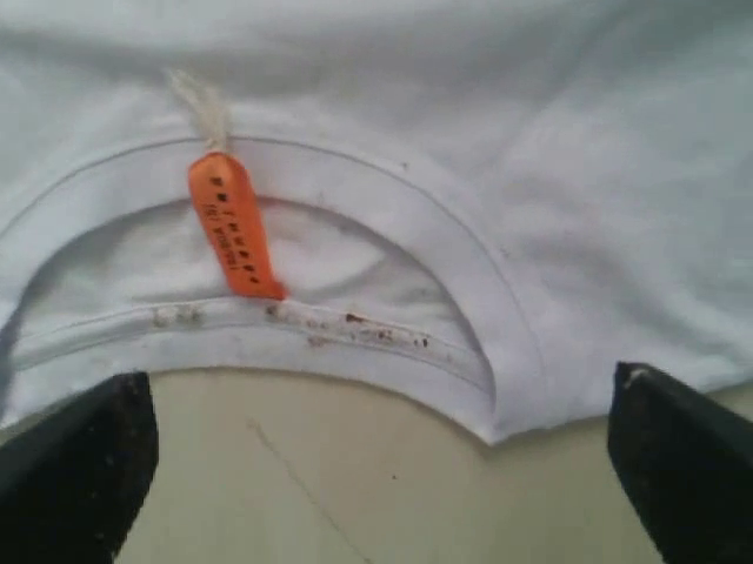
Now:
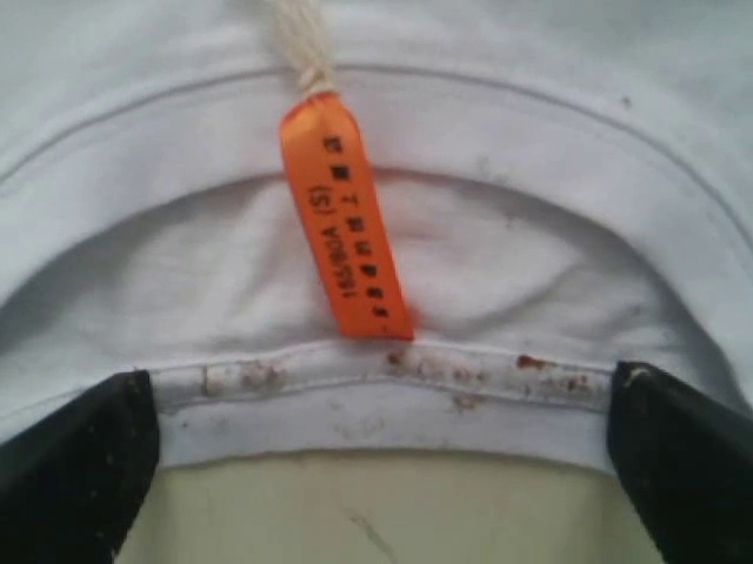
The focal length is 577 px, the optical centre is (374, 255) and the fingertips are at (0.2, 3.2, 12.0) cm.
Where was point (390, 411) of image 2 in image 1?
[270, 344]
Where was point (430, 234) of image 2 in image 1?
[293, 238]
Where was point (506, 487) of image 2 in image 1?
[348, 401]
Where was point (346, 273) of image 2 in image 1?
[231, 255]
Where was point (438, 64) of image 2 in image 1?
[292, 138]
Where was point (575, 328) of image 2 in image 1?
[383, 300]
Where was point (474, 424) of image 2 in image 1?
[322, 357]
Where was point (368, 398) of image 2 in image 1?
[256, 335]
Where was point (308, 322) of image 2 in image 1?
[219, 285]
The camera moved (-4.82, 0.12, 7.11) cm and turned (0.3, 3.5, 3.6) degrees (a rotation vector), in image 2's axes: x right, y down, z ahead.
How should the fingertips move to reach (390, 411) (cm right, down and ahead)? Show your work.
Match in image 1: (270, 344)
Lens distortion: small
Corrected for the turn = (270, 344) rotated by (-0.3, -3.5, -3.6) degrees = (239, 356)
Disparity in x = 239 - 390 = -151 px
Pixels from centre = 239 - 374 = -135 px
Depth = (focal length * move right - pixels from centre * move ahead) / disparity = (577 * (-4.82) - (-135) * 7.11) / (-151) = (-2781.14 - (-959.85)) / (-151) = -1821.29 / (-151) = 12.1 cm
Right of the camera = (x - centre x) * depth / focal length = (390 - 374) * 12.1 / 577 = 0.3 cm
Down from the camera = (y - centre y) * depth / focal length = (411 - 255) * 12.1 / 577 = 3.3 cm
Offset = (right, down, depth) - fingertips = (0.3, 3.3, 12.1) - (0.2, 3.2, 12.0) = (0.1, 0.1, 0.1) cm
Between the fingers? yes
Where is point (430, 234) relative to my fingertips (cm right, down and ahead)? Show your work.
Match in image 1: (293, 238)
Lens distortion: small
Corrected for the turn = (293, 238) rotated by (-0.3, -3.5, -3.6) degrees = (256, 247)
Disparity in x = 256 - 430 = -174 px
Pixels from centre = 256 - 374 = -118 px
Depth = (focal length * move right - pixels from centre * move ahead) / disparity = (577 * (-4.82) - (-118) * 7.11) / (-174) = (-2781.14 - (-838.98)) / (-174) = -1942.16 / (-174) = 11.2 cm
Right of the camera = (x - centre x) * depth / focal length = (430 - 374) * 11.2 / 577 = 1.1 cm
Down from the camera = (y - centre y) * depth / focal length = (234 - 255) * 11.2 / 577 = -0.4 cm
Offset = (right, down, depth) - fingertips = (1.1, -0.4, 11.2) - (0.2, 3.2, 12.0) = (0.9, -3.6, -0.8) cm
Between the fingers? no
